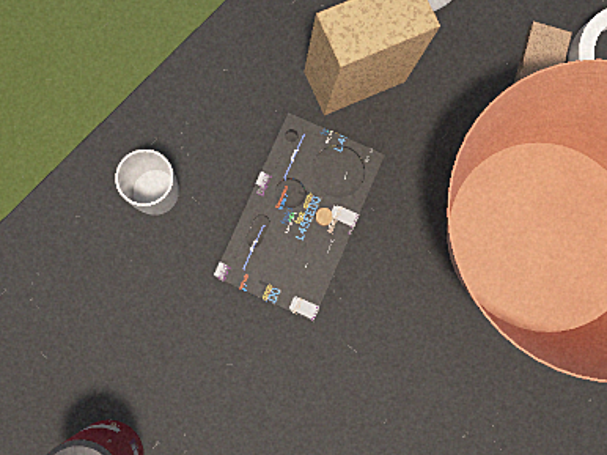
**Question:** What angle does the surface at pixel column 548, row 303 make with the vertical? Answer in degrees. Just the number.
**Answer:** 90

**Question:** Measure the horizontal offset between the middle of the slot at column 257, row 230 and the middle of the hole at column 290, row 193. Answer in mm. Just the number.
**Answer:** 47

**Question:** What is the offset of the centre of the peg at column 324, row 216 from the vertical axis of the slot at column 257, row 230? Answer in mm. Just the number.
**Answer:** 63

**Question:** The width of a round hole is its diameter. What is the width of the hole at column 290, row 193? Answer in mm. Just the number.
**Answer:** 29

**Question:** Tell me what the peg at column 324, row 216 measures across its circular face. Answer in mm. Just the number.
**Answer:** 16

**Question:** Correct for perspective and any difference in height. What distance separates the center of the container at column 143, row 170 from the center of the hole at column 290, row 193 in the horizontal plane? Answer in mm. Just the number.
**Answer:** 129

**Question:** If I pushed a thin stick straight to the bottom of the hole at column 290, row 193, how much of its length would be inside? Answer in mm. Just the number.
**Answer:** 10

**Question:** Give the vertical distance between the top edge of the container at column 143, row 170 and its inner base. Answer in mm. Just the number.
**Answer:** 69

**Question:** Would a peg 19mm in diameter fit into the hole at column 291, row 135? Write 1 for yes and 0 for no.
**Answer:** 0

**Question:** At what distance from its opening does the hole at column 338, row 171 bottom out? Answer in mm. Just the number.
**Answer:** 6

